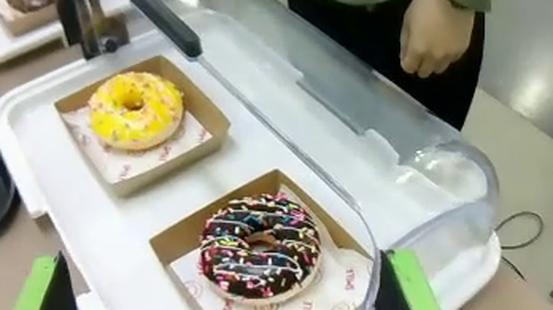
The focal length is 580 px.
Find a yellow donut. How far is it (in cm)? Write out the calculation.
Position in the image: (139, 107)
Opposite edges: (91, 112), (181, 112)
Span in the image = 181 − 91 = 90 px
Real span ≈ 8.9 cm
Distance from the camera = focal length × real span ÷ span in the image = 580 × 8.9 ÷ 90 = 57.4 cm
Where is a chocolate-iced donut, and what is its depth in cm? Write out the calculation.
Position in the image: (262, 239)
Opposite edges: (201, 248), (320, 248)
Span in the image = 320 − 201 = 119 px
Real span ≈ 9.1 cm
Distance from the camera = focal length × real span ÷ span in the image = 580 × 9.1 ÷ 119 = 44.4 cm
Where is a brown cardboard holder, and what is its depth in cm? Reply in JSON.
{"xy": [199, 104], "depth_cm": 57.2}
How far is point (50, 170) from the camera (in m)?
0.536
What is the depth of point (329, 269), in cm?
43.4
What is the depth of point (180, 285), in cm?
43.5
